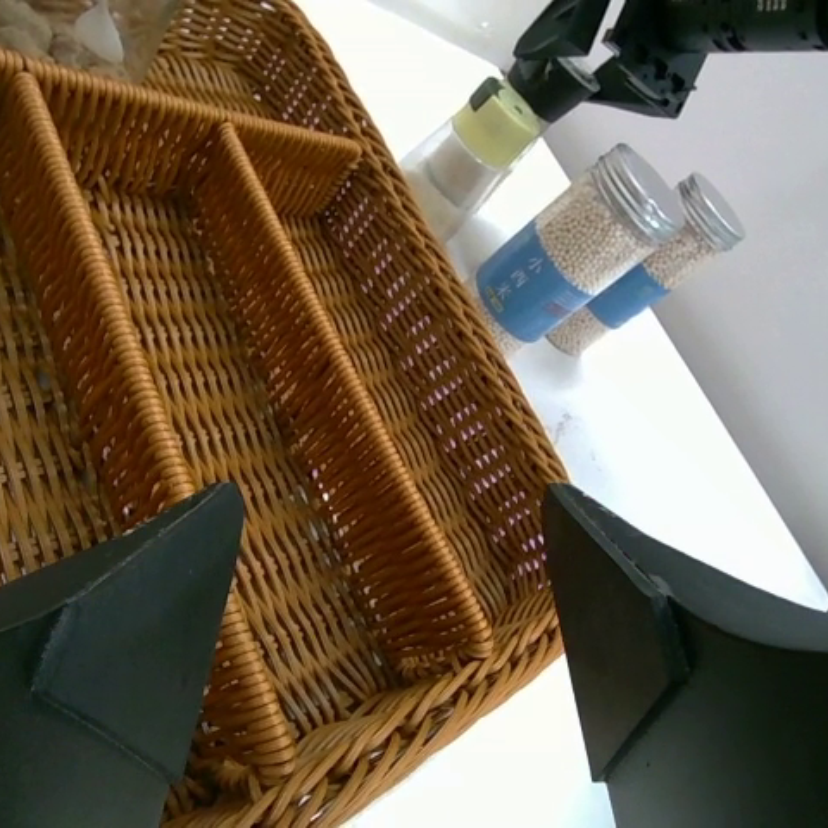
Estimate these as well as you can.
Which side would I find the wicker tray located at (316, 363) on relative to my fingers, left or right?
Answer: Left.
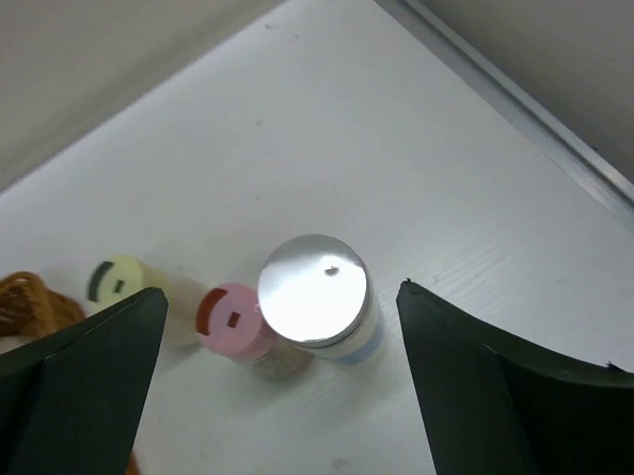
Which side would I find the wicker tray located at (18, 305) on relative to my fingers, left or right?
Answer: Left.
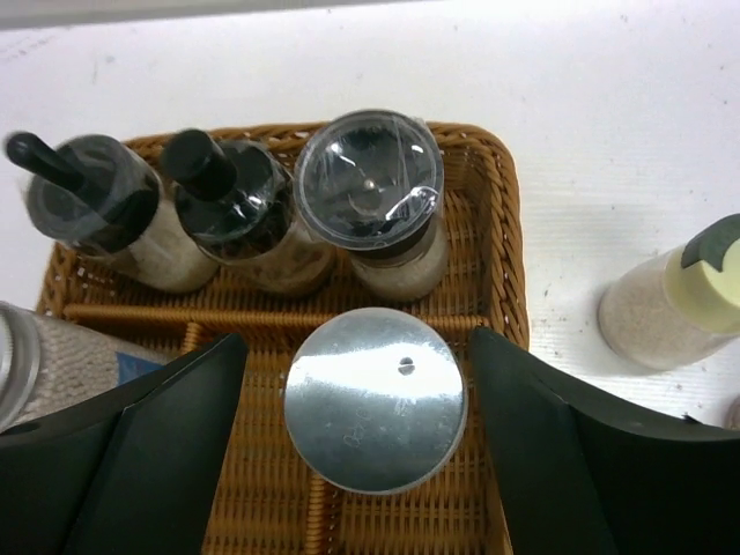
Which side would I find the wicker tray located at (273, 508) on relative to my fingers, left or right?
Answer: Left.
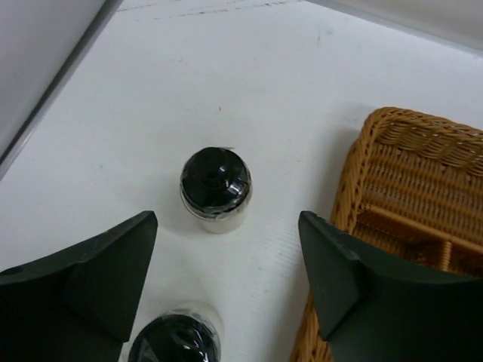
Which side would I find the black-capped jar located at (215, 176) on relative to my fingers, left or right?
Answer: Left.
